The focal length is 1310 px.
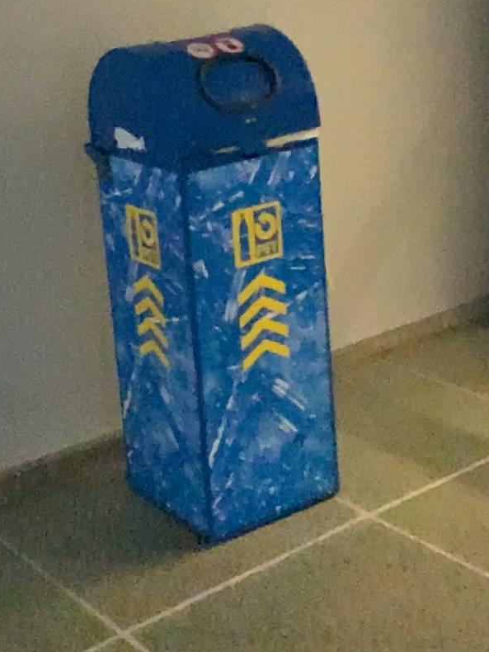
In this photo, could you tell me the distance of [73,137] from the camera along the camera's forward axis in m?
3.09

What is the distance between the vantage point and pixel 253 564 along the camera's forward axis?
9.42 feet

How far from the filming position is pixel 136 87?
2.72 metres

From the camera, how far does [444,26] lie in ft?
12.6

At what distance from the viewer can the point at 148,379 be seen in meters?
2.91

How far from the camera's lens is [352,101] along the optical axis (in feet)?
12.0

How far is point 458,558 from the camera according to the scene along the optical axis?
2.84 m

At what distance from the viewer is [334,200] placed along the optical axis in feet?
12.1

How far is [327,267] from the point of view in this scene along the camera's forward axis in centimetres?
375
